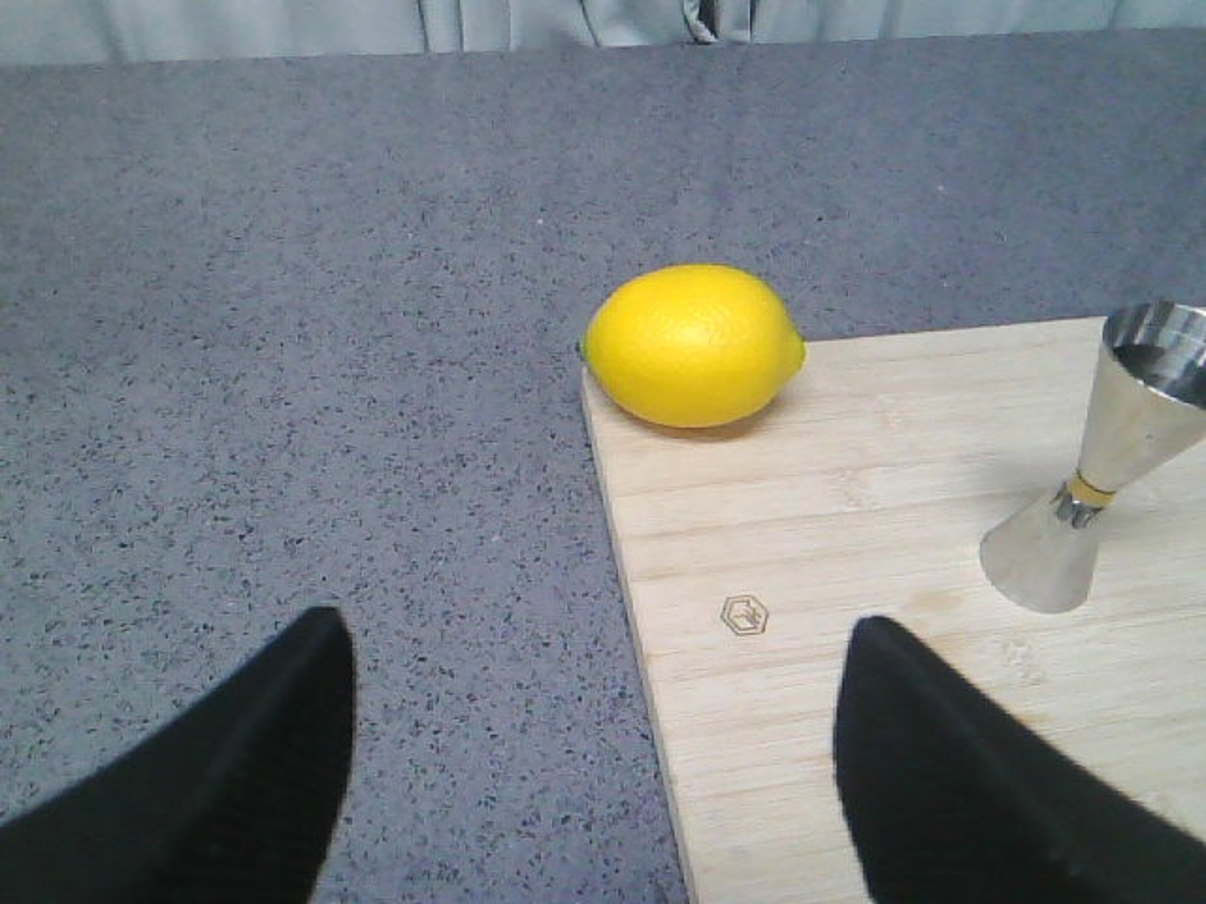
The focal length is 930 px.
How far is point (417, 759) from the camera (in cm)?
31.9
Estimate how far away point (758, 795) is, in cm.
30.0
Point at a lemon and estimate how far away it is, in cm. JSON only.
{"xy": [692, 343], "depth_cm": 35.7}
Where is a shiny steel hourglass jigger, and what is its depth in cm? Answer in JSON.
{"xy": [1144, 419], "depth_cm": 27.7}
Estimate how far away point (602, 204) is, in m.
0.542
